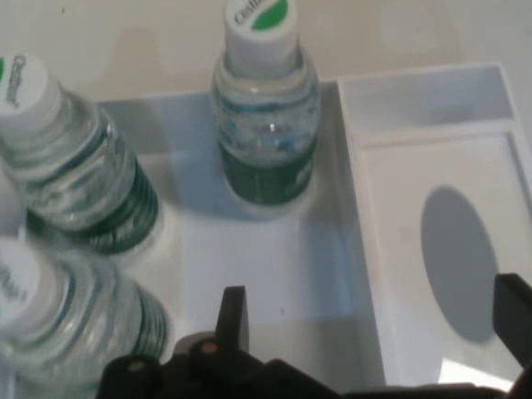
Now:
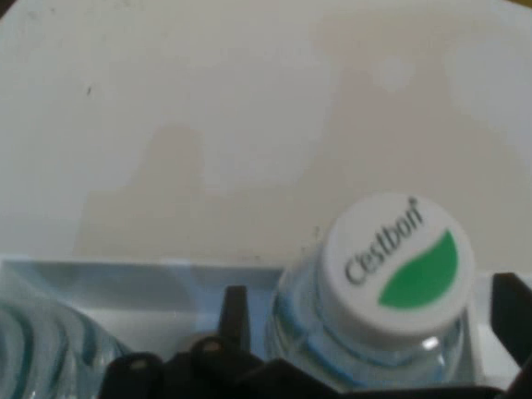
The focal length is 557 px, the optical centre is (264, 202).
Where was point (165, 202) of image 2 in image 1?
[135, 83]
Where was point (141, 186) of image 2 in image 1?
[115, 73]
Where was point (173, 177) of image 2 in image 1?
[138, 65]
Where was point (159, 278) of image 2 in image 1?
[139, 116]
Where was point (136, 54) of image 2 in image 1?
out of view
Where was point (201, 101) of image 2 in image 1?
[151, 6]
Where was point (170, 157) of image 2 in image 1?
[134, 50]
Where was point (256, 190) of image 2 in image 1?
[202, 66]
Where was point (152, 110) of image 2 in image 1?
[114, 18]
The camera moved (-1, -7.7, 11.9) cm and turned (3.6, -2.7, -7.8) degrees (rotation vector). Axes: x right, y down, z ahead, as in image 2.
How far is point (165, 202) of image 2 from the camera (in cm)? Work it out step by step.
Same point in image 1: (135, 83)
Lens distortion: small
With the camera's turn undone = (135, 83) rotated by (-3.6, 2.7, 7.8) degrees = (178, 106)
Shift in y = 106 − 202 = -96 px
Pixels from centre = 106 − 202 = -96 px
Depth = (focal length × move down − pixels from centre × move ahead) / shift = (557 × (-7.7) − (-96) × 11.9) / (-96) = (-4288.9 − (-1142.4)) / (-96) = -3146.5 / (-96) = 32.8 cm
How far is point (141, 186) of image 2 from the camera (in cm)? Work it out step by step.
Same point in image 1: (115, 73)
Lens distortion: small
With the camera's turn undone = (115, 73) rotated by (-3.6, 2.7, 7.8) degrees = (161, 94)
Shift in y = 94 − 186 = -92 px
Pixels from centre = 94 − 202 = -108 px
Depth = (focal length × move down − pixels from centre × move ahead) / shift = (557 × (-7.7) − (-108) × 11.9) / (-92) = (-4288.9 − (-1285.2)) / (-92) = -3003.7 / (-92) = 32.6 cm
